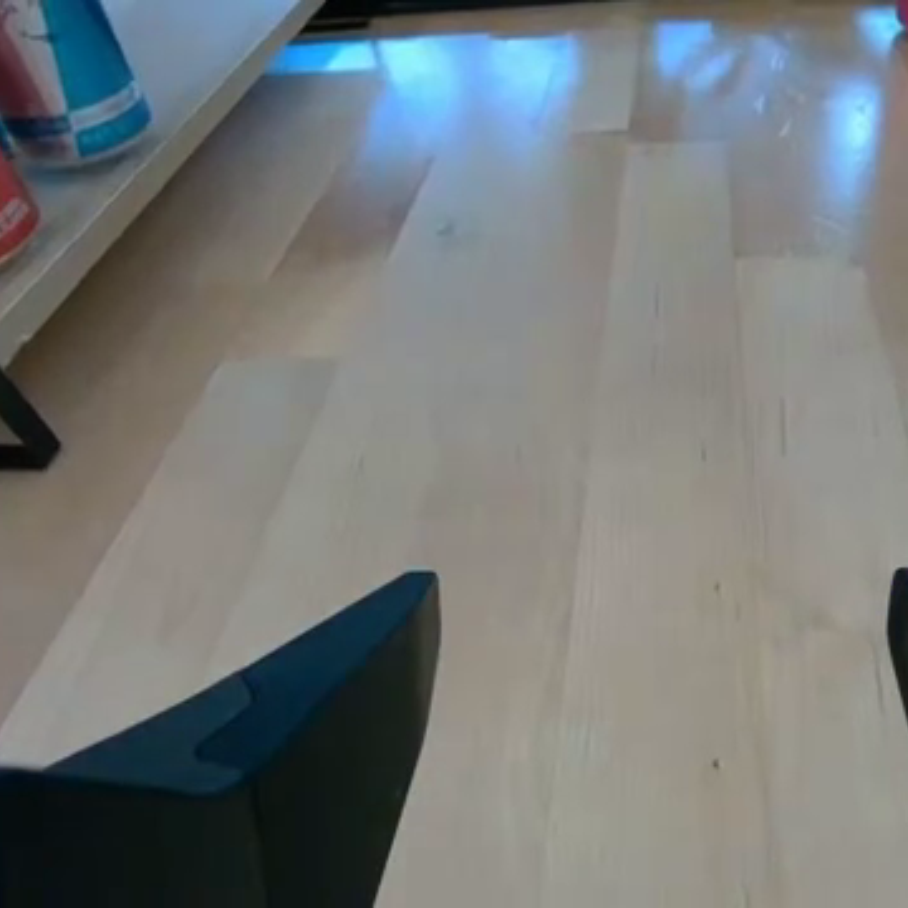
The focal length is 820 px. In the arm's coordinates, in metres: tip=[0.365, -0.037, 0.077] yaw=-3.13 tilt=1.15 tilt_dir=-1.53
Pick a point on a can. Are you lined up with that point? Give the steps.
Can: at (44, 51)
Going straight down, the gripper lands at: (653, 853)
Gap right in the picture ≈ -0.190 m
Gap up in the picture ≈ 0.230 m
Picture right, in the arm's axes = (cos(yaw), sin(yaw)) = (cos(-3.13), sin(-3.13)) = (-1.000, -0.012)
Picture up, in the arm's axes = (-sin(yaw), cos(yaw)) = (0.012, -1.000)
Move = gap right × picture right + gap up × picture up = -0.190 × (-1.000, -0.012) + 0.230 × (0.012, -1.000) = (0.193, -0.228) m
New position = tip + move = (0.365, -0.037) + (0.193, -0.228) = (0.558, -0.265) m
Length of the move = √(0.193² + (-0.228)²) = 0.299 m
Lined up (within 0.02 m)? 0.299 ≥ 0.02, so no
